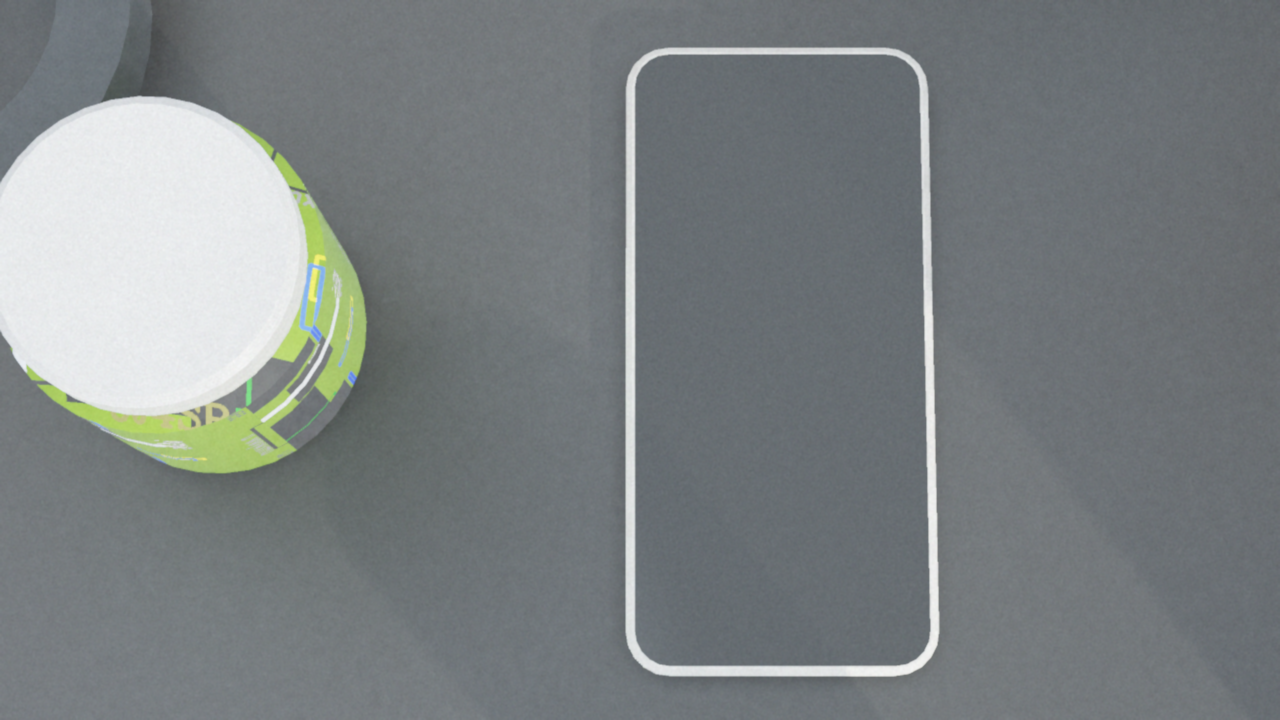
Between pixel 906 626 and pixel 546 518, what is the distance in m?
0.09

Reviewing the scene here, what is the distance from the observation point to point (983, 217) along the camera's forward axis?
573 millimetres

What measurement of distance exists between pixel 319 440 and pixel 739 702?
11.8 cm

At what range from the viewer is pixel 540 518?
1.843 ft

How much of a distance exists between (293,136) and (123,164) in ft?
0.35

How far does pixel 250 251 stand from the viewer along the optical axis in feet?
1.54

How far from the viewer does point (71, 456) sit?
0.56 metres

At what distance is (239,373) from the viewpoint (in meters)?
0.47

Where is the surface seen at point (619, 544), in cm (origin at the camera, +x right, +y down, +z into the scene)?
(-0.5, 4.4, 56.1)

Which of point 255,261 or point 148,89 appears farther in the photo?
point 148,89

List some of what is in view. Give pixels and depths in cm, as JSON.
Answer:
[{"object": "jar", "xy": [177, 285], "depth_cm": 46.9}]

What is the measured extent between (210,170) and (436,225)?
107 millimetres

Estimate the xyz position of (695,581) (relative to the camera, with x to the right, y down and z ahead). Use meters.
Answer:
(0.013, 0.052, 0.551)

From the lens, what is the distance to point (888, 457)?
556 millimetres

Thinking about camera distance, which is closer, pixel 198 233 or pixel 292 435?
pixel 198 233

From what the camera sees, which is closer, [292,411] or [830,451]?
[292,411]

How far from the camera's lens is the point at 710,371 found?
55.9 cm

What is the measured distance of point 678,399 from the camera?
1.830 ft
